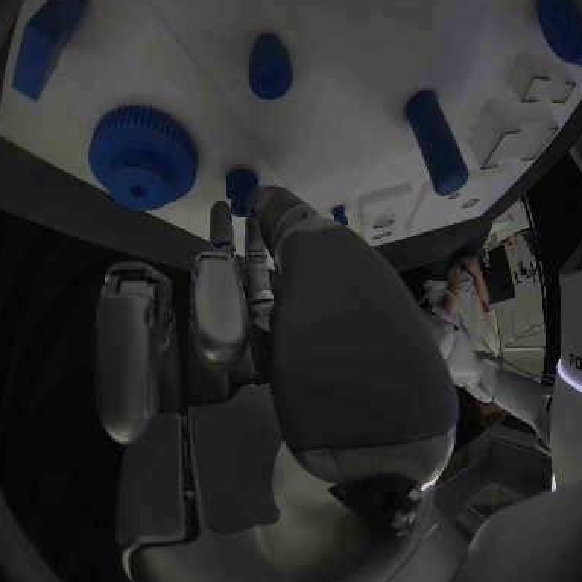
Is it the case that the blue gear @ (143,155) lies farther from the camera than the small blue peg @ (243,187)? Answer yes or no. No.
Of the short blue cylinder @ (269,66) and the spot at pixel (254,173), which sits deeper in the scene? The spot at pixel (254,173).
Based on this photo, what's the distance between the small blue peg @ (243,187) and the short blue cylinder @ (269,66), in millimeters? About 84mm.
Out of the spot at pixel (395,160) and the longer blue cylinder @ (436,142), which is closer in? The longer blue cylinder @ (436,142).
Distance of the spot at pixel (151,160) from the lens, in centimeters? About 7.6cm.
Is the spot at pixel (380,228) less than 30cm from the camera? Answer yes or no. Yes.
